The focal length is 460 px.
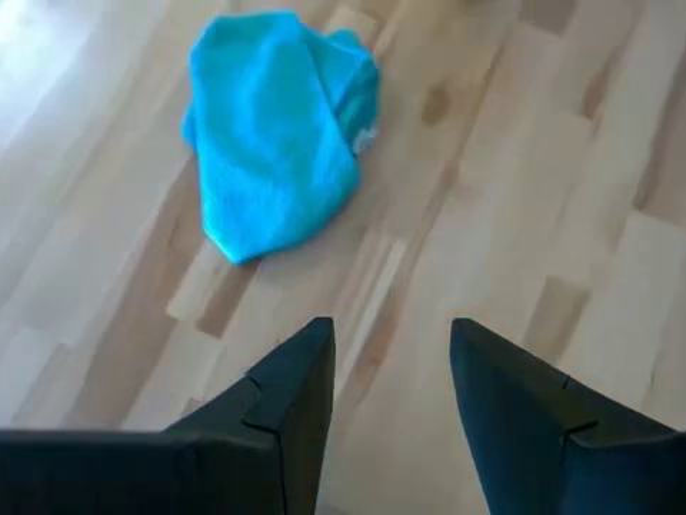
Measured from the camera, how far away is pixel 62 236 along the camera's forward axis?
0.340 metres

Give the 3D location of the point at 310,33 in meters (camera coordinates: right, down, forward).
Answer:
(-0.024, -0.169, 0.350)

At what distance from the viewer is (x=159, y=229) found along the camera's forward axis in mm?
337

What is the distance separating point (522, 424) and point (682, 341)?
29.9 cm

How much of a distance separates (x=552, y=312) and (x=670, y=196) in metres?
0.125

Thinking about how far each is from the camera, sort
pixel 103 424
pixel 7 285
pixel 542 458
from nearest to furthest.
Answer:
pixel 542 458 → pixel 103 424 → pixel 7 285

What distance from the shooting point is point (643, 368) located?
0.292m

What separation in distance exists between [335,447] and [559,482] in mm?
248

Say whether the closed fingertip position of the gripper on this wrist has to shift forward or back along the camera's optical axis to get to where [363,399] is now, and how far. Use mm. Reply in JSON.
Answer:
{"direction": "forward", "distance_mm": 188}

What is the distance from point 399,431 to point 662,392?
0.170 metres

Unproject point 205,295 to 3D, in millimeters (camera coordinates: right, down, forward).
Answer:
(-95, 26, 322)

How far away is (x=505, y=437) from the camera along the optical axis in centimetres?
7.6

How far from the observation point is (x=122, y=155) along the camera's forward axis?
355 mm

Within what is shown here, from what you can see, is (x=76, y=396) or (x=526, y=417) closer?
(x=526, y=417)

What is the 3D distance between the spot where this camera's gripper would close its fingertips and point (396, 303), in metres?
0.205

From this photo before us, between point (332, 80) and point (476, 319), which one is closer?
point (476, 319)

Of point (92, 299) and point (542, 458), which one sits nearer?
point (542, 458)

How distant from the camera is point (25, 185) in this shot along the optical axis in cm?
35.2

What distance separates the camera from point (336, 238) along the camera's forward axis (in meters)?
0.327

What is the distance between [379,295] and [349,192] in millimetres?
74

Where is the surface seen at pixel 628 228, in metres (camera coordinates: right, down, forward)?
(0.200, -0.021, 0.317)

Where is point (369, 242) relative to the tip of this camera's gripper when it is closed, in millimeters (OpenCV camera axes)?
(5, -31, 216)

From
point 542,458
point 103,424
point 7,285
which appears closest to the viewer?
point 542,458

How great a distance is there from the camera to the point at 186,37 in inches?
14.99

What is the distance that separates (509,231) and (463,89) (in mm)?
118

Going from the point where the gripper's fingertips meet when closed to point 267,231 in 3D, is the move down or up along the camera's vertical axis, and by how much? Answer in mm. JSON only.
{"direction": "up", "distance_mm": 38}

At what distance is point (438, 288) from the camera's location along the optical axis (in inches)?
12.36
